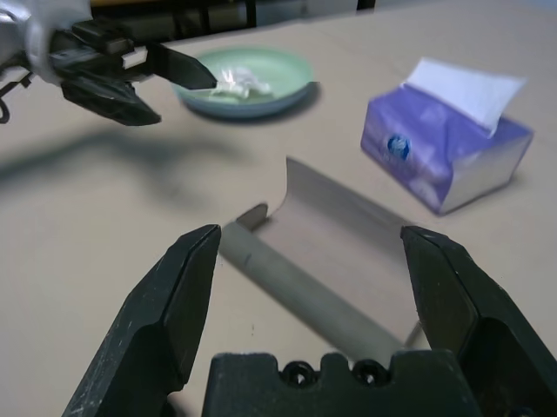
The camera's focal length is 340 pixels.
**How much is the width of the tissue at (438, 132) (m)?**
About 0.143 m across.

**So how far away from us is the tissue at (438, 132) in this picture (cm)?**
Around 29.6 cm.

